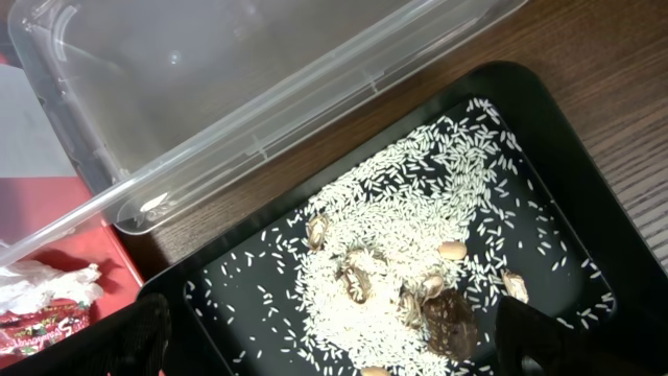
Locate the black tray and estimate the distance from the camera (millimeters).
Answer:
(585, 188), 186 millimeters

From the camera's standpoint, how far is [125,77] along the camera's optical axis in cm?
24.2

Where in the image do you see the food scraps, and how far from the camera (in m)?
(419, 260), 0.221 m

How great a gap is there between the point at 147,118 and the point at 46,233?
0.406 ft

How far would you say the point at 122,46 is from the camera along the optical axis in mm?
241

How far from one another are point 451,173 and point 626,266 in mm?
108

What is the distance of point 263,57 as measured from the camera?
231mm

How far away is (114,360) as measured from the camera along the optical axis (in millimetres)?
72

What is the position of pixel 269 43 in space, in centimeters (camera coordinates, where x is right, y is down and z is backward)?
(-4.2, -9.8, -23.0)

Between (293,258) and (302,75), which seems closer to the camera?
(302,75)

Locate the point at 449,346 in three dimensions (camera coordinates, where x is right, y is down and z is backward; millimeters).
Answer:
(71, 96, -203)

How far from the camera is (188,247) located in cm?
24.3

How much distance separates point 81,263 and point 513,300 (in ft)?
0.930

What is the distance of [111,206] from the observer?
0.507ft

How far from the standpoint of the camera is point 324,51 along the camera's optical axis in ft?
0.743

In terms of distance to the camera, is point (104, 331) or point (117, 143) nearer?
point (104, 331)

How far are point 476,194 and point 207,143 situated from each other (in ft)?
0.547

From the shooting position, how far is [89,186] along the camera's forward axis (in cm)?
23.0

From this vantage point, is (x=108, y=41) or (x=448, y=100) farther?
(x=108, y=41)
